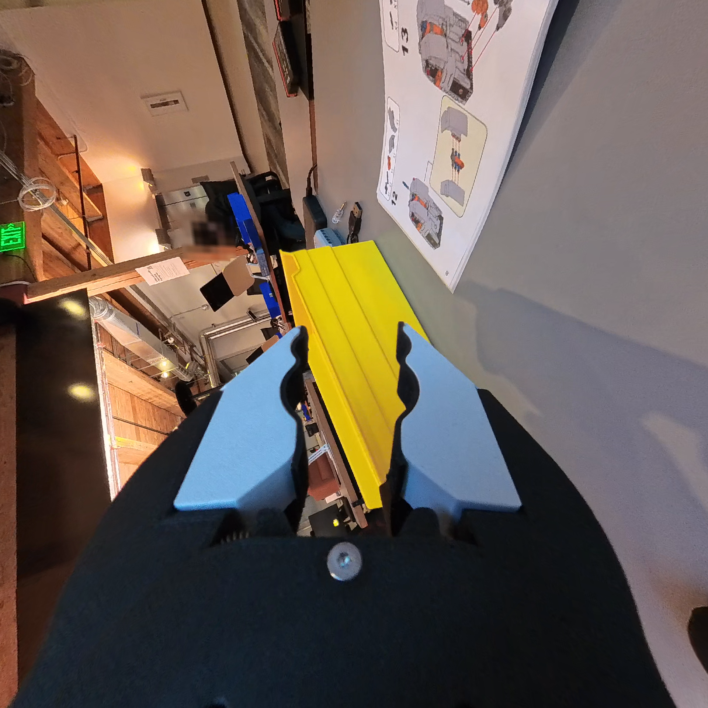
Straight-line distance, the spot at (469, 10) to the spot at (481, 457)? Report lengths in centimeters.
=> 18 cm
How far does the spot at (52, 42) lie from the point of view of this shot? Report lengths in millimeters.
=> 4366 mm
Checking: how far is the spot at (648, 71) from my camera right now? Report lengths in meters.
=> 0.09 m
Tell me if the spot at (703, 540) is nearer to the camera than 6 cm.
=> no
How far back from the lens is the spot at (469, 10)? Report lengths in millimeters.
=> 124 mm
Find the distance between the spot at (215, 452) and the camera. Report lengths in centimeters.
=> 7 cm
